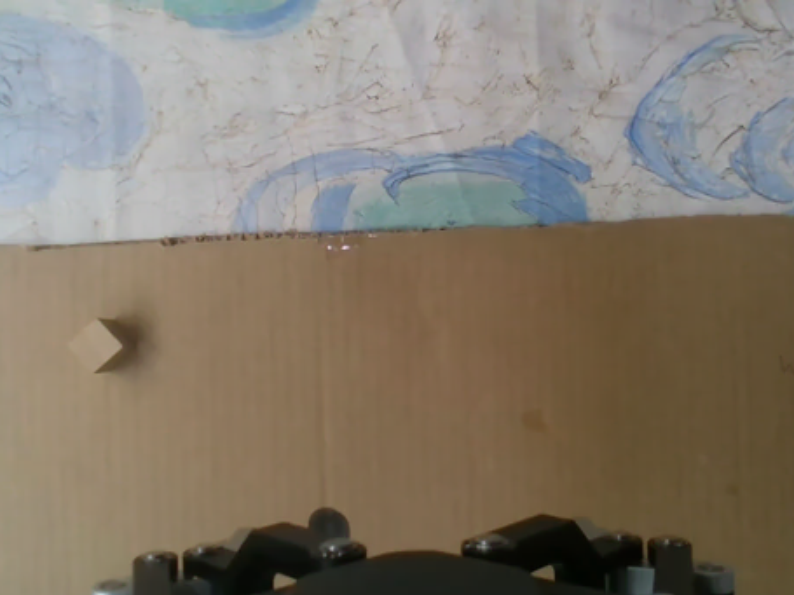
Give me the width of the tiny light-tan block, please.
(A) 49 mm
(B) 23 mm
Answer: B
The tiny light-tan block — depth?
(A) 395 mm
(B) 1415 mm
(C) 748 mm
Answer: A
